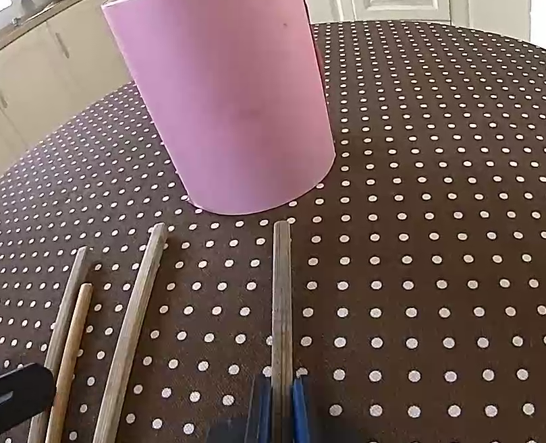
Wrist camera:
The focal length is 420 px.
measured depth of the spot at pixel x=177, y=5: 0.129 m
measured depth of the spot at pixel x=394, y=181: 0.185 m
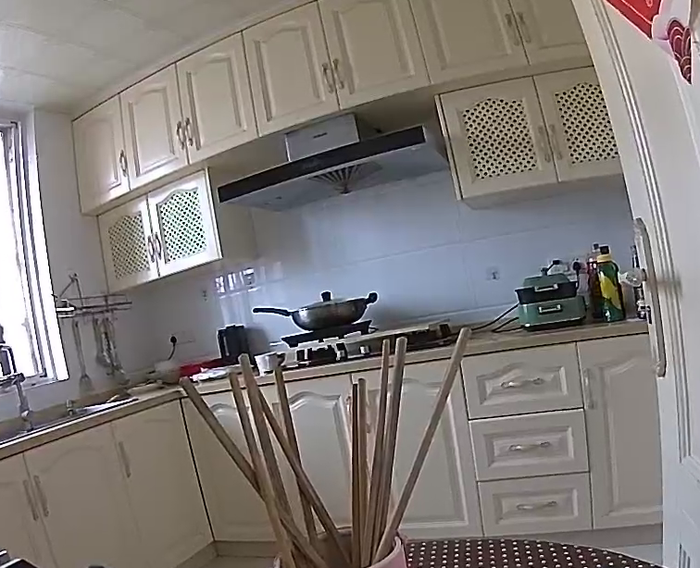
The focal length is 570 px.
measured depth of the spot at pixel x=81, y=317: 2.571 m
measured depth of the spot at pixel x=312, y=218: 2.633 m
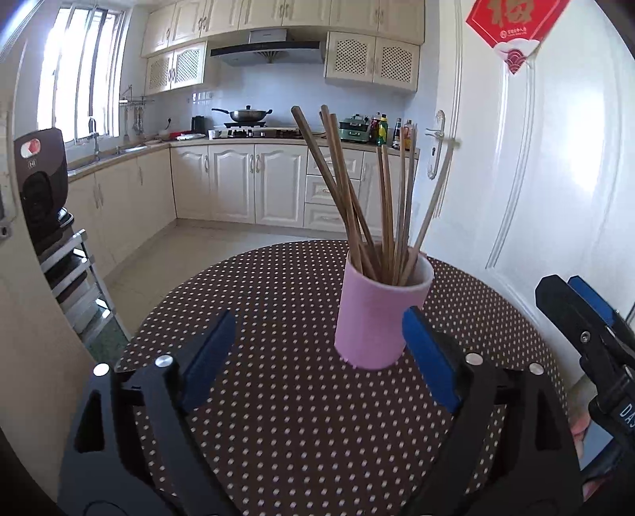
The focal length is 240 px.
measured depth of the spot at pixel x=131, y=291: 1.168 m
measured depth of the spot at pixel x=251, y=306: 0.296 m
